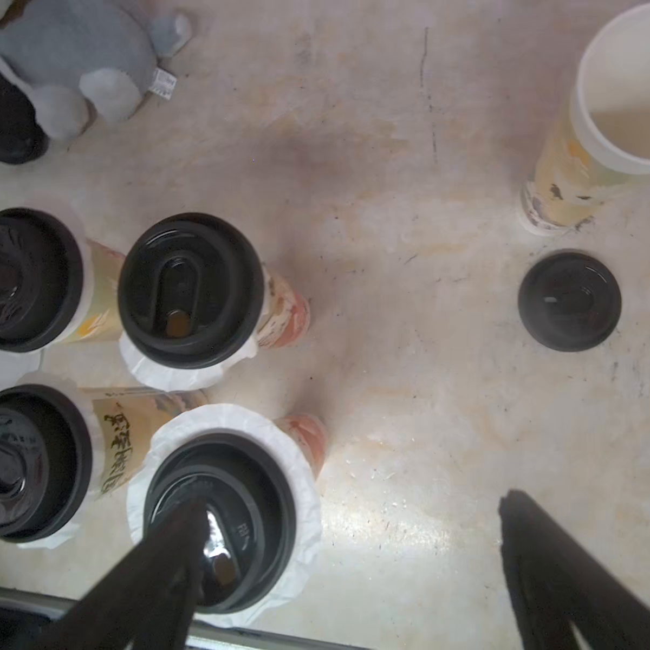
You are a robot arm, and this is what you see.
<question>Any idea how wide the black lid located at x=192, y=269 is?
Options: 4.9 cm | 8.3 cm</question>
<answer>8.3 cm</answer>
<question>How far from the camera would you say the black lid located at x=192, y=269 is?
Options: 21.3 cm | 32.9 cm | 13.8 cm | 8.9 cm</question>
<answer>21.3 cm</answer>
